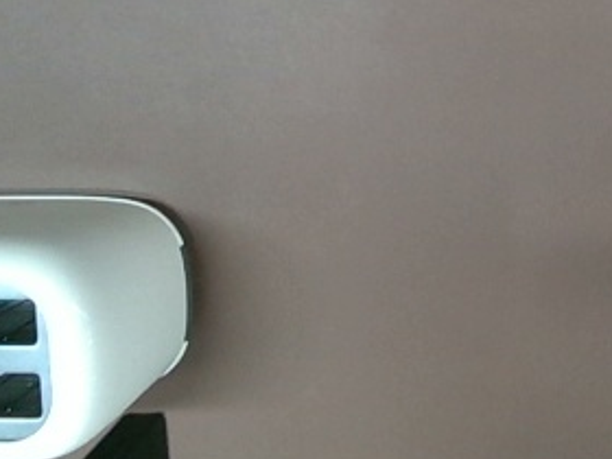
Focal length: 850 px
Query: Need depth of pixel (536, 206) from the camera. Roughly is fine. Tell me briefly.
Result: The camera sees pixel (536, 206) at a depth of 594 millimetres.
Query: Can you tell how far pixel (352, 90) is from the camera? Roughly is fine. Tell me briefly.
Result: Measured from the camera, pixel (352, 90) is 604 millimetres away.
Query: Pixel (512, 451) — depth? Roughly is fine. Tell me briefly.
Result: From where the picture was taken, pixel (512, 451) is about 630 millimetres away.
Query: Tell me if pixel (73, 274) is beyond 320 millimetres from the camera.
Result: yep
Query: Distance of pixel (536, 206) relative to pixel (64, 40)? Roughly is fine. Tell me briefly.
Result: Measured point to point, pixel (64, 40) and pixel (536, 206) are 359 millimetres apart.
